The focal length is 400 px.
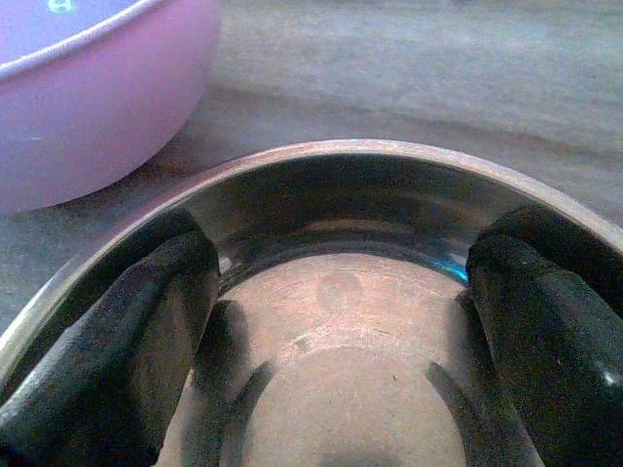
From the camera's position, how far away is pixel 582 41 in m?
0.151

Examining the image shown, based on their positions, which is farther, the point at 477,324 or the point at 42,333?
the point at 477,324

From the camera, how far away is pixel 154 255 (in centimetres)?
8.2

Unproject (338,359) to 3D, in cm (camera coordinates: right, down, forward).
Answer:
(0.7, 3.2, 9.7)

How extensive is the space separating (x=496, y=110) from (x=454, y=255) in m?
0.061

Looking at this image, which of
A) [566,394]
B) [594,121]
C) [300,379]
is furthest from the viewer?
[594,121]

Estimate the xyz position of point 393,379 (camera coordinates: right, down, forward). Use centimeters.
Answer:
(2.0, 3.6, 9.4)

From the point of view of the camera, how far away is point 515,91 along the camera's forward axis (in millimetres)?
138

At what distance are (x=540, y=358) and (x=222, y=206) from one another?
7.3 centimetres

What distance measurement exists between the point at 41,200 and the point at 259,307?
2.50 inches

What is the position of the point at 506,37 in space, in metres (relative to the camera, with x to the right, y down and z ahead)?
(0.078, -0.077, 0.156)

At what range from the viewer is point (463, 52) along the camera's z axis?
0.153m

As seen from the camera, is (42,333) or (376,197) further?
(376,197)

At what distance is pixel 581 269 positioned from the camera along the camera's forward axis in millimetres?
81

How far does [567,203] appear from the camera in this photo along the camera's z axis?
8.3cm

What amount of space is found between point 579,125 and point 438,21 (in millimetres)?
75

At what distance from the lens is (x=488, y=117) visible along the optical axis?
13.2 cm

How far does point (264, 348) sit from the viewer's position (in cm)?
9.9

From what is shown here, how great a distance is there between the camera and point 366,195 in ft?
0.330

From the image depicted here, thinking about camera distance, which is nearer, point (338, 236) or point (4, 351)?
point (4, 351)

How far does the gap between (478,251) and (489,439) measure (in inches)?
1.62

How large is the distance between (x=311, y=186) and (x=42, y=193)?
68 millimetres

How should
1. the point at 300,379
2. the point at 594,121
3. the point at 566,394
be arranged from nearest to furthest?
the point at 566,394 → the point at 300,379 → the point at 594,121
